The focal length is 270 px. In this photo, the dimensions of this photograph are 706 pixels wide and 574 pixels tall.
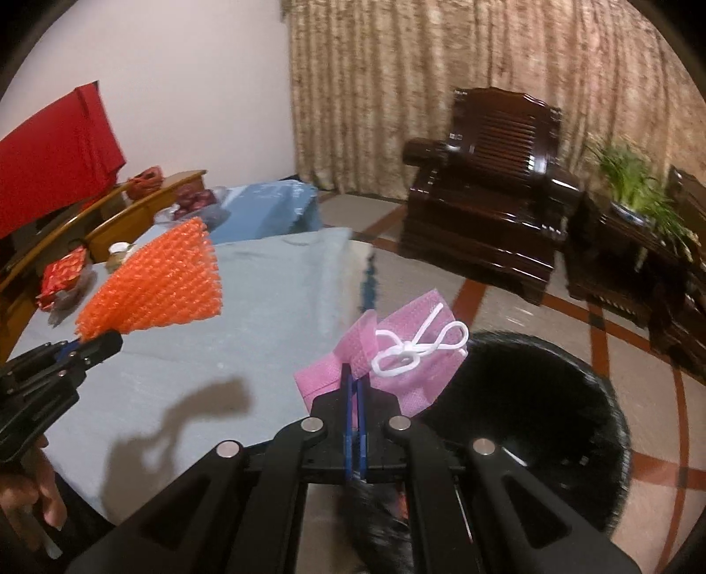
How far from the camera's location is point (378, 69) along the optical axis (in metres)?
1.549

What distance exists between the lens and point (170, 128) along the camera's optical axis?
129.6 centimetres

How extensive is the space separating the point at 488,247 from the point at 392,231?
71.5 centimetres

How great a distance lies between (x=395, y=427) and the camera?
7.6 centimetres

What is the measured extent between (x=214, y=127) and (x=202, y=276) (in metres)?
2.194

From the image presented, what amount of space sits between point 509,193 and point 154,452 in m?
1.843

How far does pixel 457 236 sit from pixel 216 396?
47.07 inches

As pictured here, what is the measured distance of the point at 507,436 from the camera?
1.145 feet

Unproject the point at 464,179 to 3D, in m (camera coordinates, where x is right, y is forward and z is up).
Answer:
(0.705, 1.496, 0.766)

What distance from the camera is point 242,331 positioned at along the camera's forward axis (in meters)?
0.388

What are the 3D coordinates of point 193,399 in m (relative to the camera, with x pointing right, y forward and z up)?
(-0.211, 0.297, -0.131)

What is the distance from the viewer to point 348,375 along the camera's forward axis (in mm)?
111

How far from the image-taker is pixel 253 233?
0.683 meters

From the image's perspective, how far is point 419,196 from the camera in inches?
47.90

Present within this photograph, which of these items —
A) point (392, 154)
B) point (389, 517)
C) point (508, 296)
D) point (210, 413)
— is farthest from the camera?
point (392, 154)

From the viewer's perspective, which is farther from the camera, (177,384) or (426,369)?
(177,384)

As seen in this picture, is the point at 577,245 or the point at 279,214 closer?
the point at 279,214

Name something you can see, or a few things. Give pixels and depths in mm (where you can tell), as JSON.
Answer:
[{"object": "pink mask", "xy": [388, 367], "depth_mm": 115}, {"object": "green plant", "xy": [636, 186]}]
